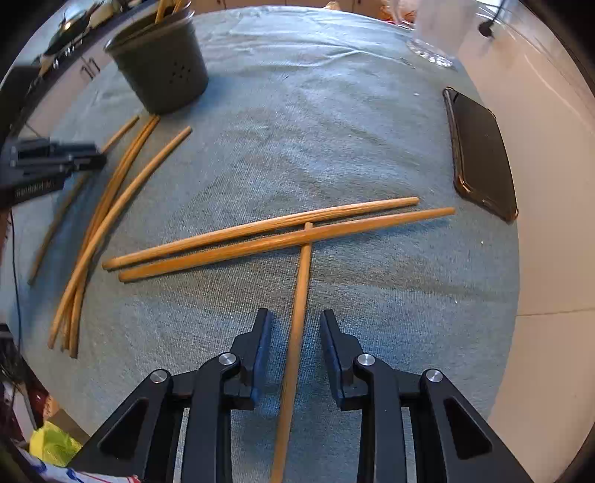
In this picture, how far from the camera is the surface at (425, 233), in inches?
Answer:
Maybe 5.3 in.
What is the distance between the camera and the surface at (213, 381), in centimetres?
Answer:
It's about 6.3 cm away.
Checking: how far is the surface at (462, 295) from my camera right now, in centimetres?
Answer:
It's 12.4 cm away.
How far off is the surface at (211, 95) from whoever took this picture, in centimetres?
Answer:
Its depth is about 16.6 cm.
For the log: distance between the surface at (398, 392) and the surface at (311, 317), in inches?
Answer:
It's about 2.8 in.
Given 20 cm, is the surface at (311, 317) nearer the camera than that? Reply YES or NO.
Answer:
YES
